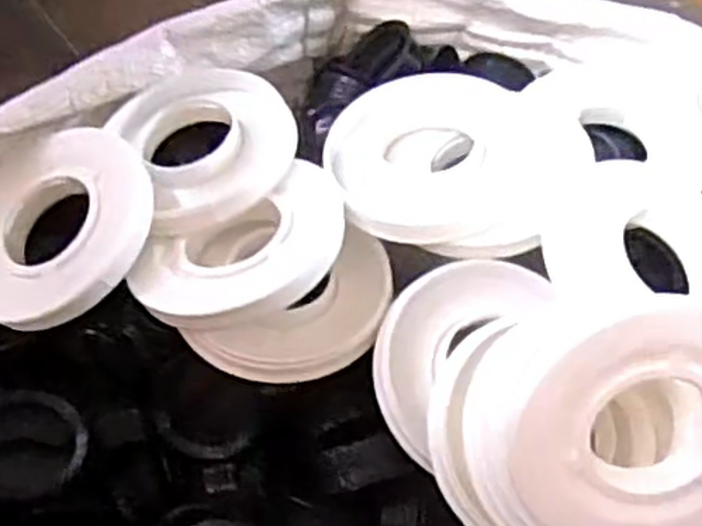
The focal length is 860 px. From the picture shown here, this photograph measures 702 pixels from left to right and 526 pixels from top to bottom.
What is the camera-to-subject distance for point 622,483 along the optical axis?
1.315 feet

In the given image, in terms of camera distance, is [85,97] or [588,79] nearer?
[85,97]

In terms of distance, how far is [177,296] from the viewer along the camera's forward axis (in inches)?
19.17

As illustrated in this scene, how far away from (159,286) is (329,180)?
11.8 cm

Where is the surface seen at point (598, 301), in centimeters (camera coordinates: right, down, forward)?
(12.8, 2.0, 45.0)

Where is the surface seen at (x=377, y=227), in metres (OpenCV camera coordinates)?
(0.015, -0.021, 0.503)

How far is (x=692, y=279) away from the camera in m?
0.497

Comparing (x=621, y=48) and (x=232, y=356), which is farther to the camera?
(x=621, y=48)

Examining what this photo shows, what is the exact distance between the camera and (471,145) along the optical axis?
1.797ft

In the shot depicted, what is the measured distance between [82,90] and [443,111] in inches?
9.13

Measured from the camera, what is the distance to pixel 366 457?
47.1 centimetres

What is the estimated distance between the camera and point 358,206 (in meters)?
0.506

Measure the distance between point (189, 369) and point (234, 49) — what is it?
0.231 meters

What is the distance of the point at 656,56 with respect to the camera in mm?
614

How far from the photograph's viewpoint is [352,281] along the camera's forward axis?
0.514 m

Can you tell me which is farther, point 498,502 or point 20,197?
point 20,197

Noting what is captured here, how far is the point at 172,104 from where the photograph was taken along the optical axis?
558 mm

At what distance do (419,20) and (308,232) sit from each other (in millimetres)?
265

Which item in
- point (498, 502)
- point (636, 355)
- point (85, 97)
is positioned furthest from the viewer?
point (85, 97)

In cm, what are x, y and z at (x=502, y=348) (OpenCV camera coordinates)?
(7.9, 4.4, 44.9)

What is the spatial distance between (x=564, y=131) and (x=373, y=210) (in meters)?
0.141

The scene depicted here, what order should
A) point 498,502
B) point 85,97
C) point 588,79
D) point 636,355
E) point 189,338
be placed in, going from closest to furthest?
point 636,355 < point 498,502 < point 189,338 < point 85,97 < point 588,79

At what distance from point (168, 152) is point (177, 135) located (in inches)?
0.50
